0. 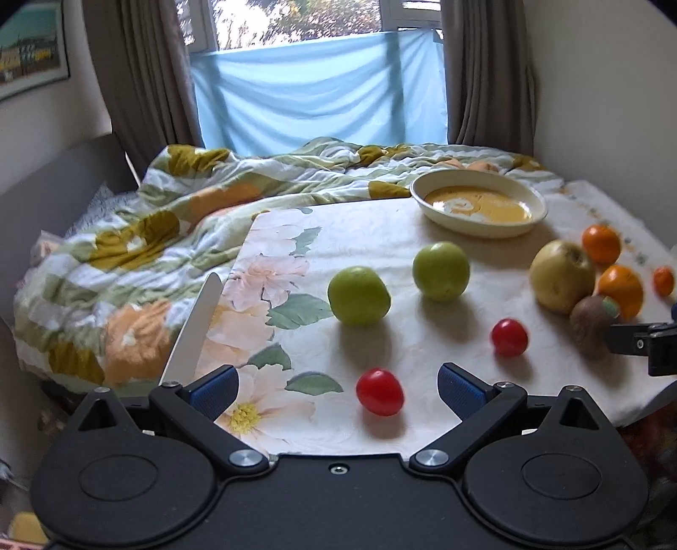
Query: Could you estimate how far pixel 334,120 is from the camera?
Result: approx. 140.4 cm
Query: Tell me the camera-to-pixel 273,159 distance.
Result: approx. 93.9 cm
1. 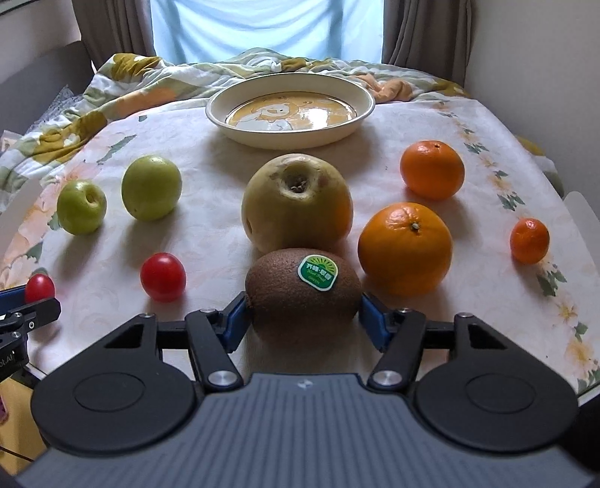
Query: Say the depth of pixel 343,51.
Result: approx. 127.9 cm
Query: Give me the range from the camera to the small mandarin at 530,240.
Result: approx. 15.8 cm
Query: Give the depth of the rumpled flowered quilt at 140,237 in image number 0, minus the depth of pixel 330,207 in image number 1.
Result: 65.7 cm
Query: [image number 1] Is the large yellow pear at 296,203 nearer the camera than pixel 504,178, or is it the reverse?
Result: the large yellow pear at 296,203
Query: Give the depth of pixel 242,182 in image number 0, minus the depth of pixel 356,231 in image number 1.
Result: 68.8 cm
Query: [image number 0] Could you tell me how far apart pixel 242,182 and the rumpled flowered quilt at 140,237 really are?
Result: approx. 36.1 cm
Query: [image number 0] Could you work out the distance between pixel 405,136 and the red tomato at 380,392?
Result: approx. 158.2 cm
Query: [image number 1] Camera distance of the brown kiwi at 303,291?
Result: approx. 11.0 cm
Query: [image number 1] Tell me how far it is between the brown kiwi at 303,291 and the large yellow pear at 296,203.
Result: approx. 5.4 cm
